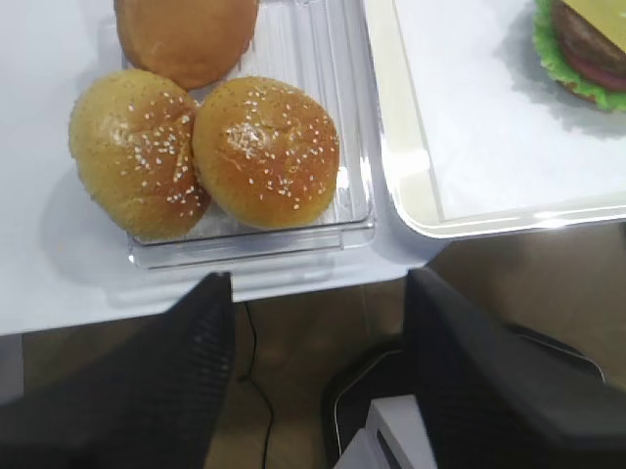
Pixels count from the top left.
<question>I'd like to know the distance between pixel (508, 184) and pixel (189, 329). I need it in millimetres.</question>
<answer>271 millimeters</answer>
<question>For this image, determine the depth of pixel (189, 329). I need it in millimetres.</question>
<answer>87 millimeters</answer>
<question>does the camera sit more than 100 millimeters from pixel (120, 21)</question>
<answer>yes</answer>
<question>From the camera's point of view, which is nearer: pixel (260, 183) or pixel (352, 331)?</question>
<answer>pixel (260, 183)</answer>
<question>Depth estimate for pixel (508, 184), please. I need it in millimetres.</question>
<answer>311 millimeters</answer>
<question>Give the 3D distance separating pixel (227, 231) and pixel (260, 183). I need it in millimetres.</question>
<answer>62 millimeters</answer>
